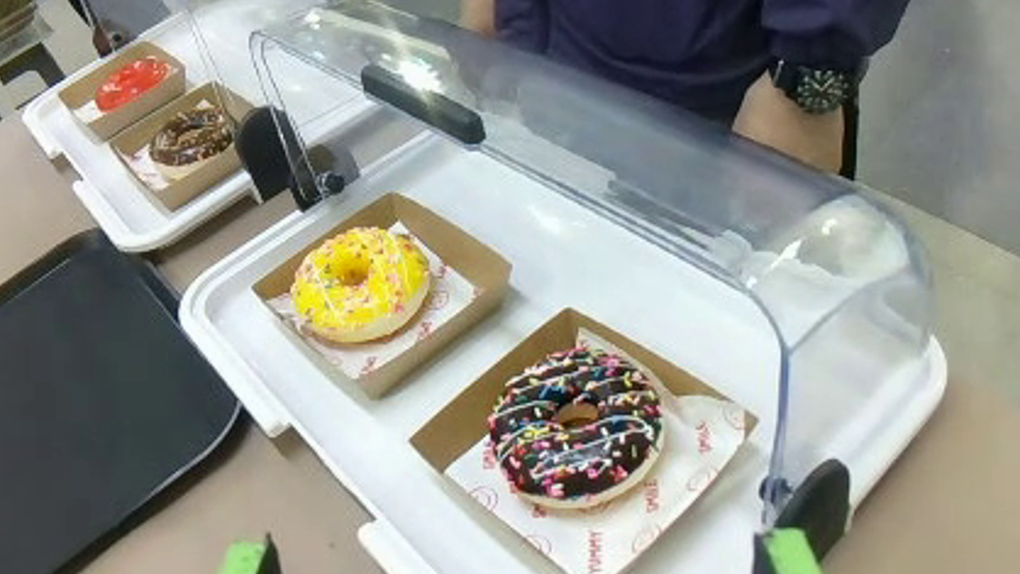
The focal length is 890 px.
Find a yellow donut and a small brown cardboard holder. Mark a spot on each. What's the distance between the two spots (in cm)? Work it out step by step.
Yellow donut: pixel (359, 289), depth: about 56.5 cm
Small brown cardboard holder: pixel (462, 252), depth: about 58.6 cm
Offset across the image: about 7.0 cm
Depth offset = 58.6 - 56.5 = 2.1 cm
Total distance = sqrt(offset across the image^2 + depth offset^2) = sqrt(7.0^2 + 2.1^2) = 7.3 cm
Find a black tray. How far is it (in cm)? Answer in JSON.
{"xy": [59, 409], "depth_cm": 62.2}
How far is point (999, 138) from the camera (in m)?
1.678
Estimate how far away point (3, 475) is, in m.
0.587
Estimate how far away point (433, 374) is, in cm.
54.6
